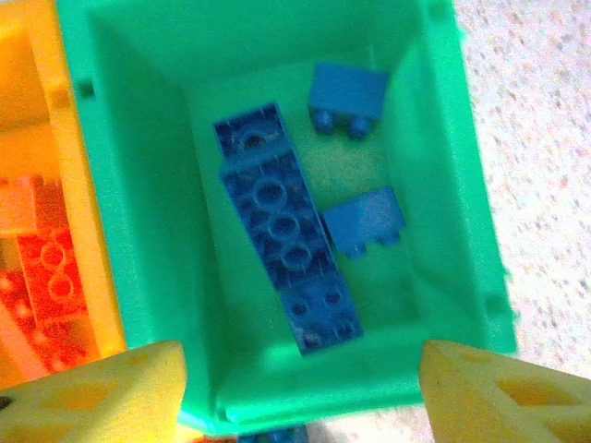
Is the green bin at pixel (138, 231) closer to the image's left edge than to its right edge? yes
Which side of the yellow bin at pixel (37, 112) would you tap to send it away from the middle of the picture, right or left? right
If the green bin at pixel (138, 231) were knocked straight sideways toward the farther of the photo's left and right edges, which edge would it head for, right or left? right
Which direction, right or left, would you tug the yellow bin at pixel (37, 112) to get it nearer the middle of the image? right
